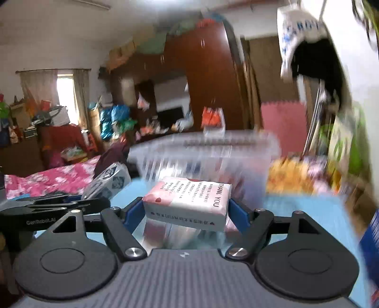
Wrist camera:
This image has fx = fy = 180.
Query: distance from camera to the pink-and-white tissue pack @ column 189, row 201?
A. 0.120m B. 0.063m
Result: A
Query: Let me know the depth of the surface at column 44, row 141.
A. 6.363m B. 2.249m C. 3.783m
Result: B
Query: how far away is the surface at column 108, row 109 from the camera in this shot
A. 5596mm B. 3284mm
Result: B
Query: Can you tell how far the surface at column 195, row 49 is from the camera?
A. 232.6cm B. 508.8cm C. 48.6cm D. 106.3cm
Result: A
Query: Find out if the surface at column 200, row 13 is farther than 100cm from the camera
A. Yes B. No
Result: A
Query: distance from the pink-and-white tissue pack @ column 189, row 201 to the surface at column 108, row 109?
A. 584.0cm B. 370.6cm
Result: B
